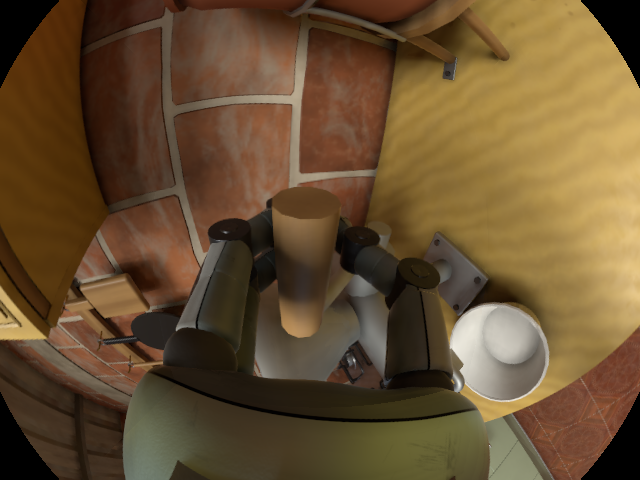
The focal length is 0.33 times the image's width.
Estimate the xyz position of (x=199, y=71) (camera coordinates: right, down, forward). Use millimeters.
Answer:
(-185, -259, 218)

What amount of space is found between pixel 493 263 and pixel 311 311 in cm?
31.0

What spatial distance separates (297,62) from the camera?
27.2 cm

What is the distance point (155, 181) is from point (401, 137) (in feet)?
1.55

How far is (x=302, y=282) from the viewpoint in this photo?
8.8 cm

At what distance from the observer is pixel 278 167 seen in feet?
1.25

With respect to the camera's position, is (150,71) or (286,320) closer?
(286,320)

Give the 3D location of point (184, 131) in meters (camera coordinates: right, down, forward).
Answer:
(-0.219, -0.175, 0.265)

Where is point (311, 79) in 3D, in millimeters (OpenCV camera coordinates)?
(-15, -280, 299)

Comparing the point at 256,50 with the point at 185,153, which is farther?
the point at 185,153

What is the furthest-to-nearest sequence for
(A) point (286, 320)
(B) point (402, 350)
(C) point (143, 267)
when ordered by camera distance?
(C) point (143, 267) → (A) point (286, 320) → (B) point (402, 350)

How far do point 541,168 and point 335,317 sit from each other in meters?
0.32

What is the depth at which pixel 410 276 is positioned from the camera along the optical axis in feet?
0.26

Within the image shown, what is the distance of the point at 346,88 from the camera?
0.33 m

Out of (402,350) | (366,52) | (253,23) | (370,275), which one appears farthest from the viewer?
(366,52)

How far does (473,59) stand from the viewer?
17.7 centimetres

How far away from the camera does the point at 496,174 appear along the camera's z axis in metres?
0.22

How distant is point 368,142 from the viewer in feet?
1.40

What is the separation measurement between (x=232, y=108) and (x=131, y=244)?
0.34 m

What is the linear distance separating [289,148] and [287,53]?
0.586ft

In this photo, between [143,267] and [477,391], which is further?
[143,267]

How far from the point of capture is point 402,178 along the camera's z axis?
0.41 m

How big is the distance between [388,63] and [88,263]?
0.79m
